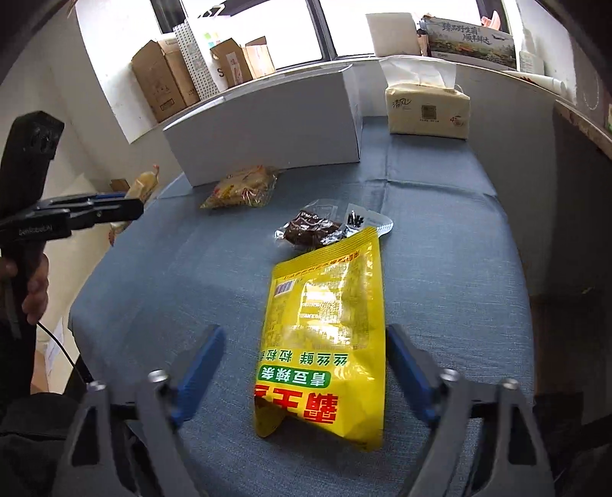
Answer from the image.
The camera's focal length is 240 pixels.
more distant of the tissue pack near (427, 113) / the yellow pouch near (325, 337): the tissue pack
camera distance difference the spot at pixel (146, 114) vs the spot at pixel (122, 251): 42.5 cm
the spot at pixel (115, 176) depth estimate: 94.2 cm
closer one (the spot at pixel (261, 251), the spot at pixel (240, 330)): the spot at pixel (240, 330)
closer: the spot at pixel (381, 396) or the spot at pixel (484, 248): the spot at pixel (381, 396)
